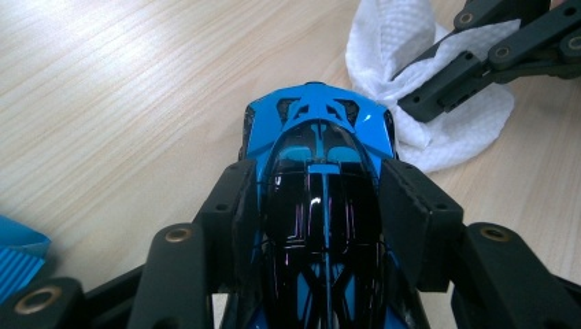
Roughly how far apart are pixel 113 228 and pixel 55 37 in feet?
0.487

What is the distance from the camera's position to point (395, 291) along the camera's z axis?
3.28 inches

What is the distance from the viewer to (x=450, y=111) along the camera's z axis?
139 millimetres

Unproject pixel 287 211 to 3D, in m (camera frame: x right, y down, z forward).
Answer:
(-0.001, 0.014, 0.090)

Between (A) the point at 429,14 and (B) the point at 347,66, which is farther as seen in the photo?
(B) the point at 347,66

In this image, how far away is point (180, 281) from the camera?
5.2cm

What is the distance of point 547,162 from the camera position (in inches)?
5.93

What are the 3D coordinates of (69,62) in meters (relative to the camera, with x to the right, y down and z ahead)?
(-0.138, -0.064, 0.183)

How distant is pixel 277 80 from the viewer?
6.97 inches

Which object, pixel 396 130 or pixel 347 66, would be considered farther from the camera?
pixel 347 66

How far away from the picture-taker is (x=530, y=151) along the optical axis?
154 mm

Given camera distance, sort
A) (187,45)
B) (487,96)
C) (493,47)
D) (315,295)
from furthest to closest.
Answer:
(187,45) → (487,96) → (493,47) → (315,295)

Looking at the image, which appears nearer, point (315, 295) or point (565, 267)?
point (315, 295)

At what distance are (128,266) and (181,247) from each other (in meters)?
0.082

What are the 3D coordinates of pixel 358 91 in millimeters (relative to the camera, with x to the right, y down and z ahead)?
(37, -40, 163)

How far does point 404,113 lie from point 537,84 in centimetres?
10.2

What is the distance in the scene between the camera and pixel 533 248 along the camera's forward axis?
0.129 m

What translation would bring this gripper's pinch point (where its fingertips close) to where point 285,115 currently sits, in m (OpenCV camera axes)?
(-0.012, -0.028, 0.013)

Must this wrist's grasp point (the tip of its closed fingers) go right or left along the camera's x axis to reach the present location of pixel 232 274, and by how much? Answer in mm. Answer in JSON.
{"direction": "left", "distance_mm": 23}

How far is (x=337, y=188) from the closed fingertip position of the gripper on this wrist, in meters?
0.022

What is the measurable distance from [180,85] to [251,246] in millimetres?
127

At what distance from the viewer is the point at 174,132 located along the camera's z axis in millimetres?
158

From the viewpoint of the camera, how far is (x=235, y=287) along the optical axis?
0.231 ft

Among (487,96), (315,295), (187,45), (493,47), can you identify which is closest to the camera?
(315,295)

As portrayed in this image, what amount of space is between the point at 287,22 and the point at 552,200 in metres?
0.182

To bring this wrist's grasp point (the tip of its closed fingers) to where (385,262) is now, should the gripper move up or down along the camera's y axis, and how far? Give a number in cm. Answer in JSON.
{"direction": "down", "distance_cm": 2.1}

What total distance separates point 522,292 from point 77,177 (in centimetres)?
17.2
